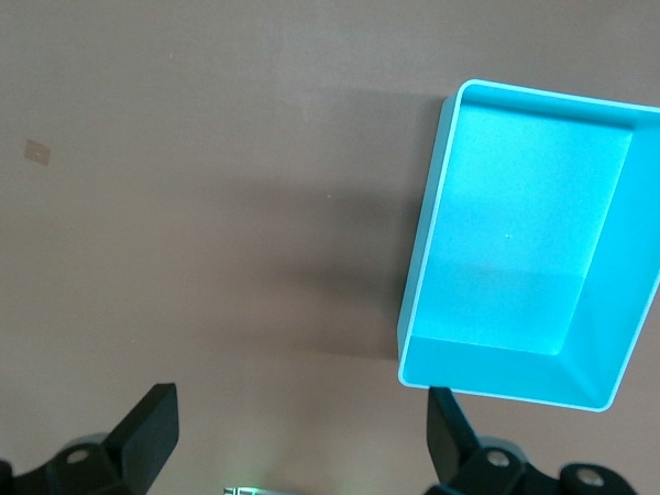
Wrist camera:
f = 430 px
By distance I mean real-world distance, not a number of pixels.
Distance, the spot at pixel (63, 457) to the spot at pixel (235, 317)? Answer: 0.462 m
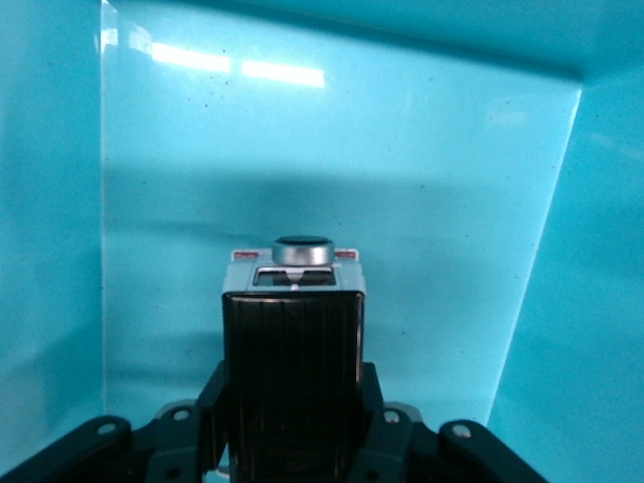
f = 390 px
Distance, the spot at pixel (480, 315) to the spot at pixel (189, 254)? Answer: 0.159 m
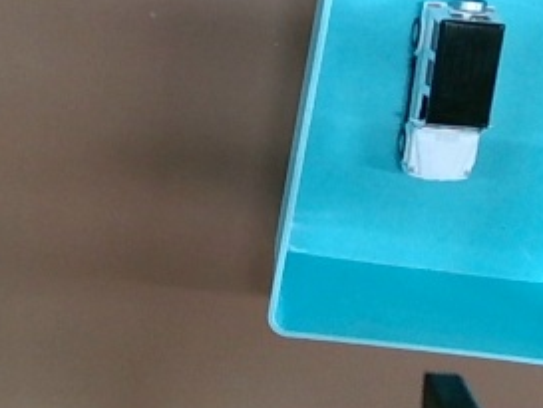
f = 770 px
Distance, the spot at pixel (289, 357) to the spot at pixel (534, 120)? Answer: 0.267 m
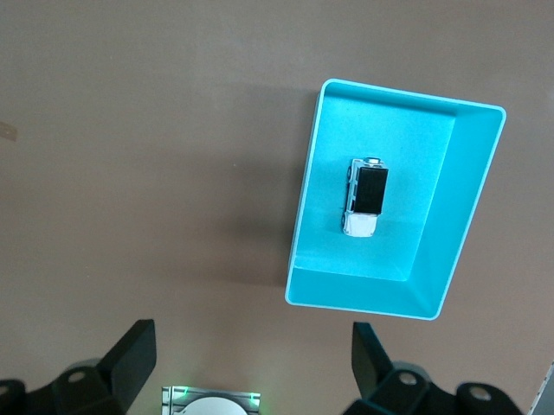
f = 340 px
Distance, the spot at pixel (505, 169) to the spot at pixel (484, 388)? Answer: 0.560 m
